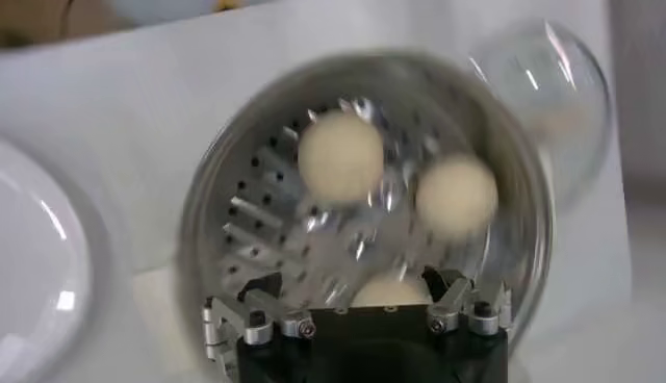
Q1. Are the camera and the point at (615, 326) separated by more than 40 centimetres?
A1. Yes.

Q2. what depth is the point at (517, 250) at
I need it in cm. Use a full sentence.
A2. Seen from the camera, the point at (517, 250) lies at a depth of 31.0 centimetres.

Q3. Is it the case that the point at (63, 190) is closer to the camera than the point at (214, 233)?
A3. No.

